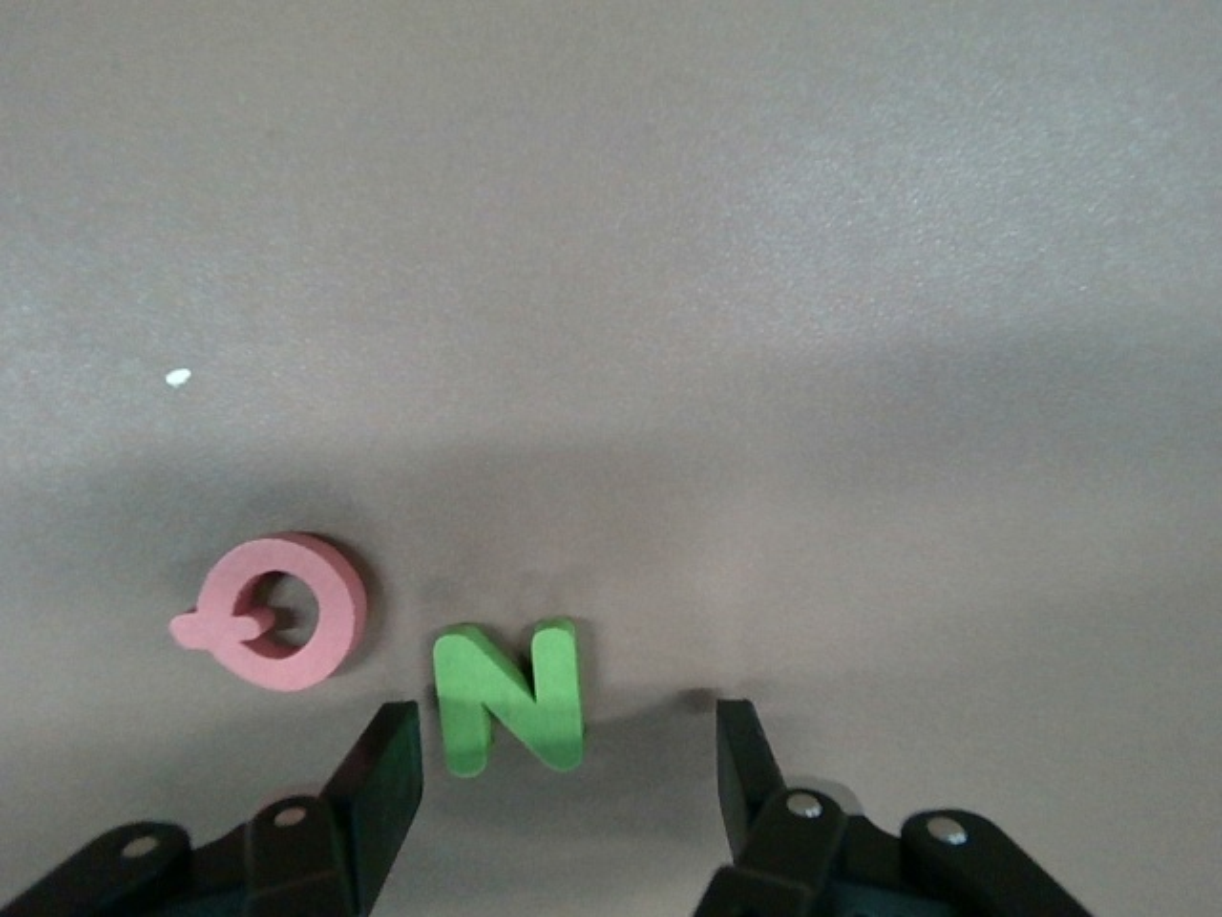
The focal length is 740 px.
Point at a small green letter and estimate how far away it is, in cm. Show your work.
Location: (482, 686)
Endpoints: (440, 702), (579, 692)
Size in pixels = √((579 − 440)² + (702 − 692)²) = 139 px
Physical size ≈ 2.9 cm
Distance = focal length × physical size ÷ size in pixels = 740 × 2.9 ÷ 139 = 15.4 cm
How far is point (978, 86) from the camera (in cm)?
14.6
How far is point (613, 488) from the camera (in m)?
0.156
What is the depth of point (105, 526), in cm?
15.8
